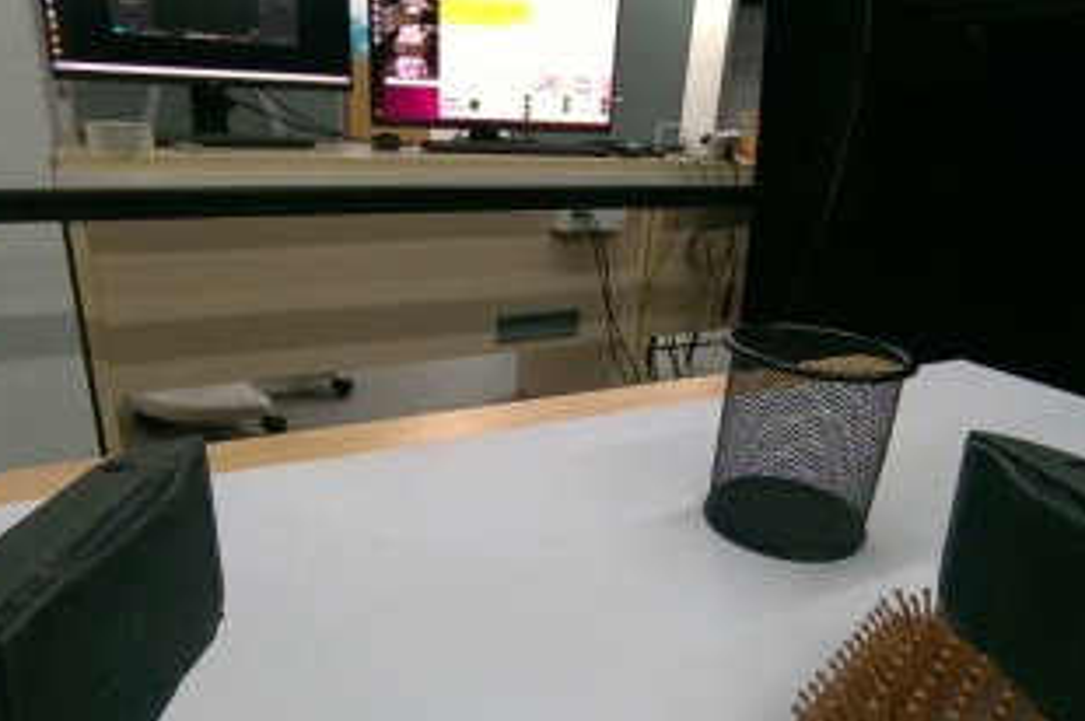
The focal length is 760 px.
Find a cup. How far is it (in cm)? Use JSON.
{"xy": [820, 376], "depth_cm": 33.6}
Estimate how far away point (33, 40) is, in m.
1.14
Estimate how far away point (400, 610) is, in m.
0.33
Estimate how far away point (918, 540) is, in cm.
39.6
